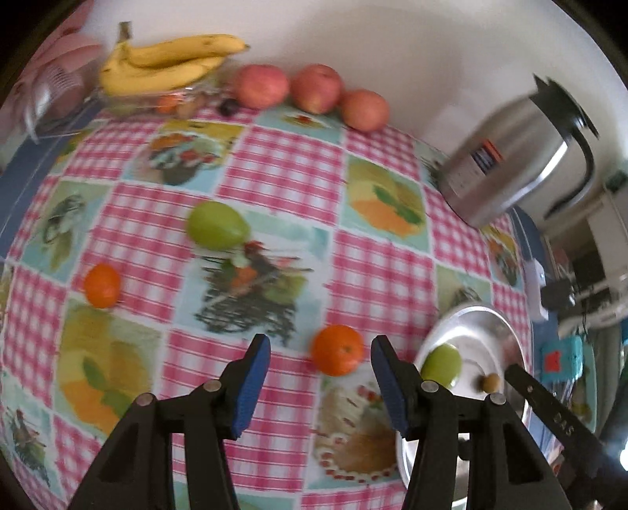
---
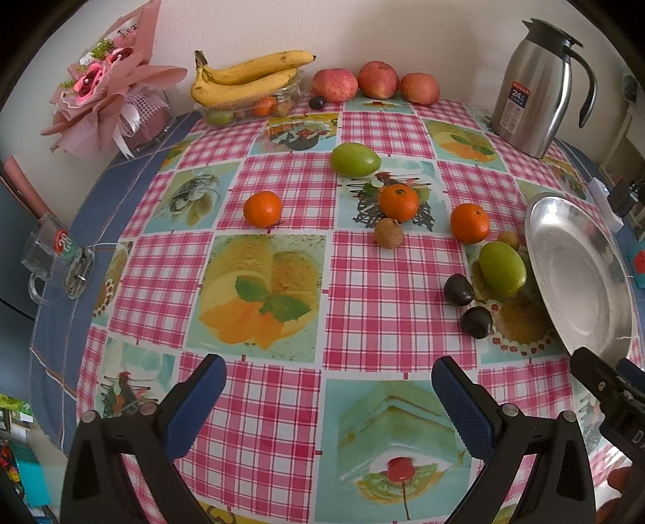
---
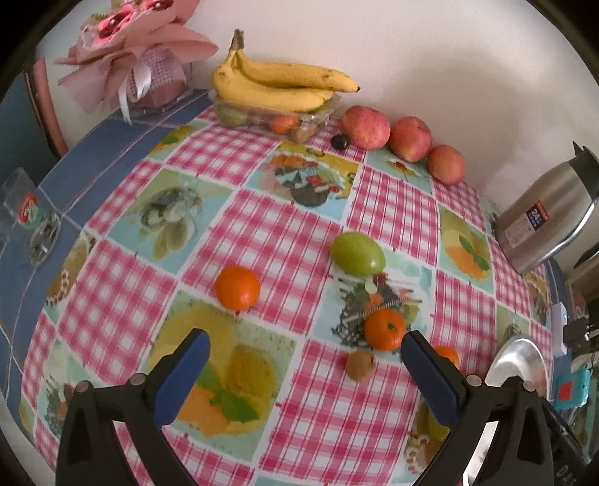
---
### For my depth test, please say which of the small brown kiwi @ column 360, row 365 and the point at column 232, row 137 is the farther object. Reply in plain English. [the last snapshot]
The point at column 232, row 137 is further.

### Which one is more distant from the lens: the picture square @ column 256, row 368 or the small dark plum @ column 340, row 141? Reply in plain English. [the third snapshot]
That's the small dark plum.

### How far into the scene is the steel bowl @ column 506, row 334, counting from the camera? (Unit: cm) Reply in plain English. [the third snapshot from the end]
22.9cm or so.

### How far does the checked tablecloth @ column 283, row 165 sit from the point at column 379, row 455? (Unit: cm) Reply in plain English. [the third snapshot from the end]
Around 30.4cm.

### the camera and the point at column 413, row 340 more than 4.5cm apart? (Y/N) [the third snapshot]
Y

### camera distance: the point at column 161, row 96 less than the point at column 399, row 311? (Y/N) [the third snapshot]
N

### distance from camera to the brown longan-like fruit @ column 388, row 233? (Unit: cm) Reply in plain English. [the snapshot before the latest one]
I'd say 19.4cm.

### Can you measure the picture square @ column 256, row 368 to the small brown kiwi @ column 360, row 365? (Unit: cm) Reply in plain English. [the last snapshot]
Just about 8.2cm.

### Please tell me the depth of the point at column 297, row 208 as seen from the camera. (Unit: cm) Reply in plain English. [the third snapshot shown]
Roughly 24.2cm from the viewpoint.

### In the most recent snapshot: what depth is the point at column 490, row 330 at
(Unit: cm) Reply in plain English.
Maybe 21.6cm.

